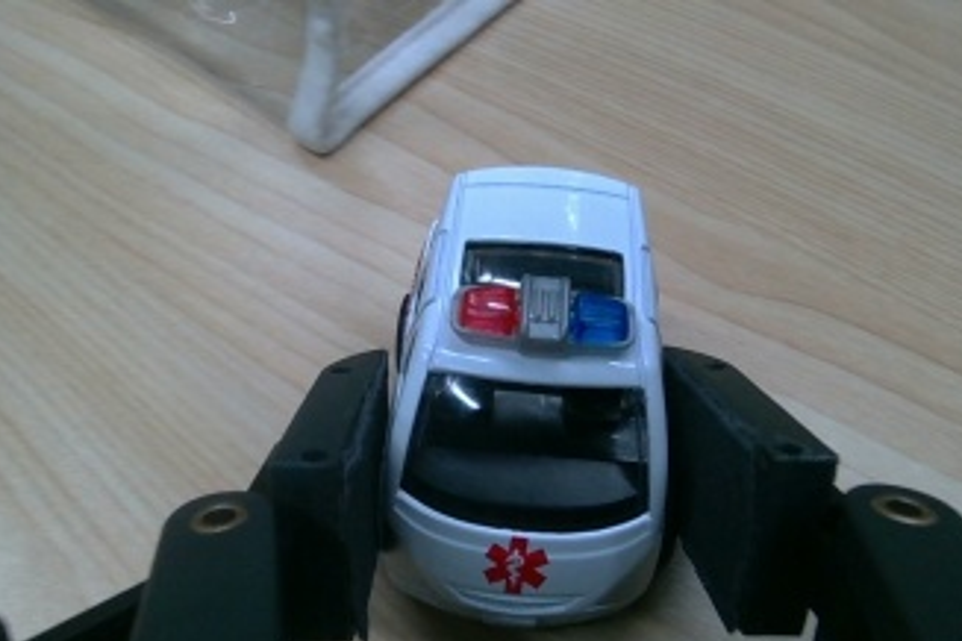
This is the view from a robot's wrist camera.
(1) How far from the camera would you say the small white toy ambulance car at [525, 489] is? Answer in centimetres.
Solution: 7.6 cm
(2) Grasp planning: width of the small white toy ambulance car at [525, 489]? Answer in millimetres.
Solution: 33 mm
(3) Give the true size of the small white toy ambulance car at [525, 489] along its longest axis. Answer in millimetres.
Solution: 60 mm
